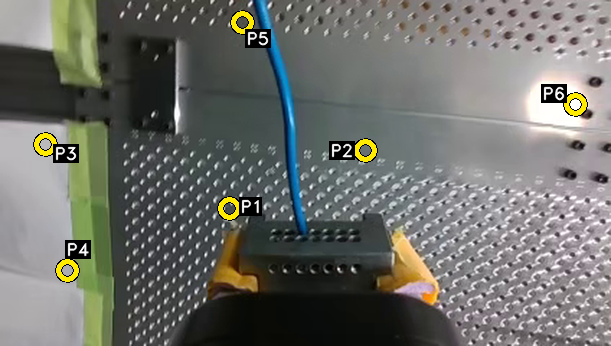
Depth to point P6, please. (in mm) about 419 mm
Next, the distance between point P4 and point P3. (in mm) about 163 mm
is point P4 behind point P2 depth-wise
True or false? true
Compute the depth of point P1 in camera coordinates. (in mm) about 503 mm
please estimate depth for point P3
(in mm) about 518 mm
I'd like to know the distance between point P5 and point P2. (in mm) about 183 mm
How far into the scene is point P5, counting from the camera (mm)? about 446 mm
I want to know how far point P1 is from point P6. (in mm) about 373 mm
